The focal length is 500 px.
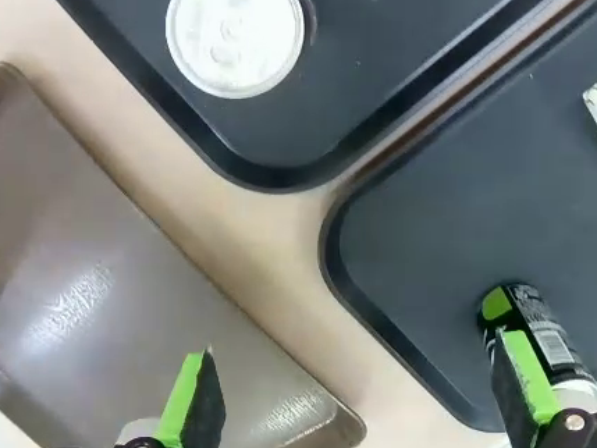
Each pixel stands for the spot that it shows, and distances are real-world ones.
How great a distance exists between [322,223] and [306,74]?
0.095 meters

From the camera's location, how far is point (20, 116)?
0.309 meters

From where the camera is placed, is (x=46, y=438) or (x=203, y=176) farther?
(x=46, y=438)

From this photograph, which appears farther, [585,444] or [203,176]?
[203,176]

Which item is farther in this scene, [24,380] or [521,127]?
[24,380]

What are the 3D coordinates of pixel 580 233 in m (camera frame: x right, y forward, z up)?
(0.198, 0.314, -0.007)

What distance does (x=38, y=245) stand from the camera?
0.348 m

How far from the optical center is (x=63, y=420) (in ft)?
1.402

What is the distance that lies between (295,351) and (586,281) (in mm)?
226

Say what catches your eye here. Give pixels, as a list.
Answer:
- drink can [539, 344]

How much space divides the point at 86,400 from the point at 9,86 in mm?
275

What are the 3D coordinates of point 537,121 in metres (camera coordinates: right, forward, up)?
(0.150, 0.286, 0.064)

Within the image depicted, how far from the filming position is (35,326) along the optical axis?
38.0 centimetres

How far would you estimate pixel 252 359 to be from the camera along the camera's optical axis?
0.373 m

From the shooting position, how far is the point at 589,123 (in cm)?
28.3

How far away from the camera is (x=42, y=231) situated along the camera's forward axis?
343 millimetres

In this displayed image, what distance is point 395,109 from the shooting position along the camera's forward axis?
0.944ft

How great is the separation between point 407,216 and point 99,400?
12.22 inches
